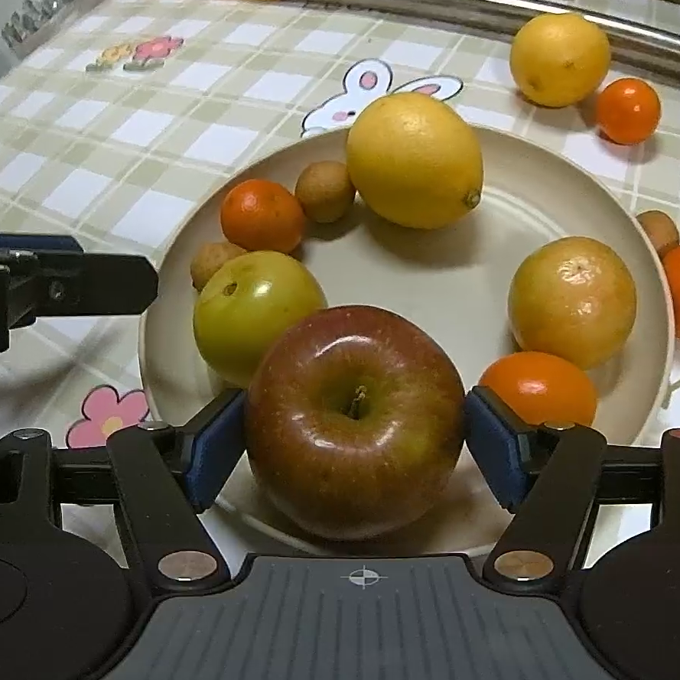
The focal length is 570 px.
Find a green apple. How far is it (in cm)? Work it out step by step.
Position in the image: (258, 294)
Endpoints: (203, 358), (298, 261)
Span in pixels = √((298 - 203)² + (358 - 261)²) = 136 px
True span ≈ 4.6 cm
Depth = focal length · true span / span in pixels = 570 · 4.6 / 136 = 19.3 cm
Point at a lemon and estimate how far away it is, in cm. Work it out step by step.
Position in the image: (411, 152)
Endpoints: (347, 160), (482, 160)
Span in pixels = 482 - 347 = 135 px
True span ≈ 5.4 cm
Depth = focal length · true span / span in pixels = 570 · 5.4 / 135 = 22.8 cm
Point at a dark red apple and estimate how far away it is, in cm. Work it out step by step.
Position in the image: (355, 401)
Endpoints: (245, 422), (463, 422)
Span in pixels = 463 - 245 = 218 px
True span ≈ 4.9 cm
Depth = focal length · true span / span in pixels = 570 · 4.9 / 218 = 12.8 cm
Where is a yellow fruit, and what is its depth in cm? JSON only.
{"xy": [559, 53], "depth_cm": 27.5}
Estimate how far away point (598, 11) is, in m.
0.396
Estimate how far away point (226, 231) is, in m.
0.233
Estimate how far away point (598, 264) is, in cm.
17.7
